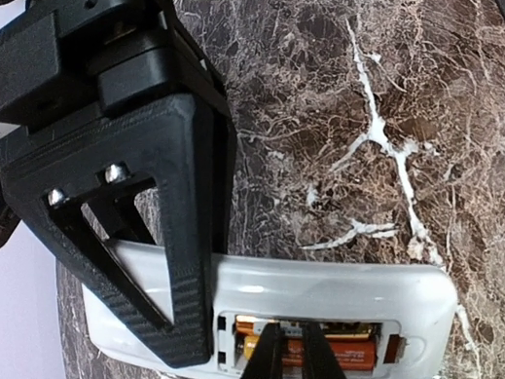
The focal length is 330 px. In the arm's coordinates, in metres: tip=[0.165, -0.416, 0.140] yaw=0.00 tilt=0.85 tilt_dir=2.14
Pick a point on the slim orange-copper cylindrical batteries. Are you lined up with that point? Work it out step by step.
Slim orange-copper cylindrical batteries: at (346, 350)
Where the gripper would land if it went straight down: (397, 284)
Gap right in the image ≈ 0.013 m (measured in the arm's xy plane; from this camera angle, the point appears left of the landing spot)
Gap up in the image ≈ -0.006 m
Image right, in the arm's axes = (cos(yaw), sin(yaw)) = (cos(0.00), sin(0.00)) = (1.000, 0.000)
Image up, in the arm's axes = (-sin(yaw), cos(yaw)) = (0.000, 1.000)
Move = gap right · image right + gap up · image up = 0.013 · (1.000, 0.000) + (-0.006) · (0.000, 1.000) = (0.013, -0.006) m
Target = tip + move = (0.165, -0.416) + (0.013, -0.006) = (0.178, -0.422) m
Length of the move = √(0.013² + (-0.006)²) = 0.014 m
Lined up (within 0.02 m)? 0.014 < 0.02, so yes
